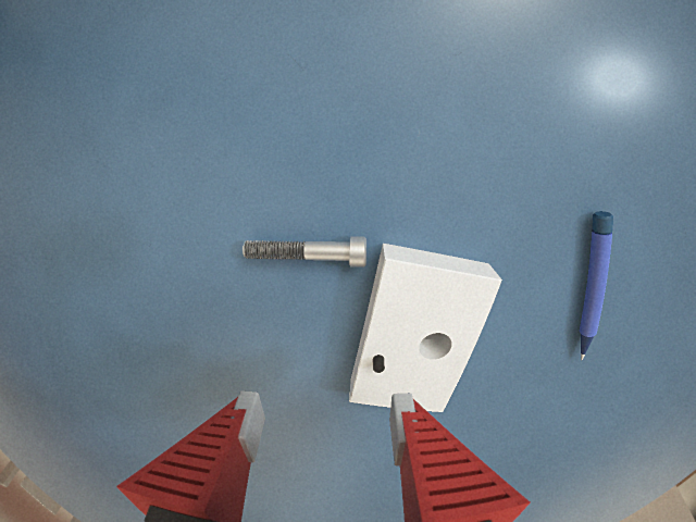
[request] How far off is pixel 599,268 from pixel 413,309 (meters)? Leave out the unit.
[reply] 0.096
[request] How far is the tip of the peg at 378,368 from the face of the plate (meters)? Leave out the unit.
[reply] 0.006
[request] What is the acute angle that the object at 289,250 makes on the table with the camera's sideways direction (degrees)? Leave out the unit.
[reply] 0
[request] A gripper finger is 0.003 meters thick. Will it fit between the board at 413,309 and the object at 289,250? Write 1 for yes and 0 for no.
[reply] 1
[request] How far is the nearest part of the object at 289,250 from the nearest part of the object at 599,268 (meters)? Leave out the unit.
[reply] 0.108
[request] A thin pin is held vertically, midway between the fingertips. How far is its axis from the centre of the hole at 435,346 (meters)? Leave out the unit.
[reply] 0.044
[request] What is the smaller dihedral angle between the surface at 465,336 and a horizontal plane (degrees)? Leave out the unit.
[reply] 0
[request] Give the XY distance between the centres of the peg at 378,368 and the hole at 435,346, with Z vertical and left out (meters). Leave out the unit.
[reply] 0.026
